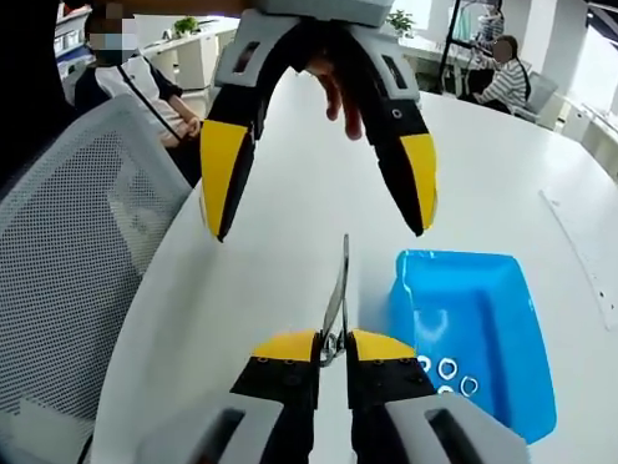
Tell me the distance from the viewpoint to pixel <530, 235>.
Approx. 27.2 centimetres.

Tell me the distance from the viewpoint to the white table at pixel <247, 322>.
Approx. 21.0 centimetres.

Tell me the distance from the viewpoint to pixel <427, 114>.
Approx. 52.5 centimetres.

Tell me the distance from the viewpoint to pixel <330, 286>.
Approx. 23.6 centimetres.

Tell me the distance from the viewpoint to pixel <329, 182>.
Approx. 33.6 centimetres.

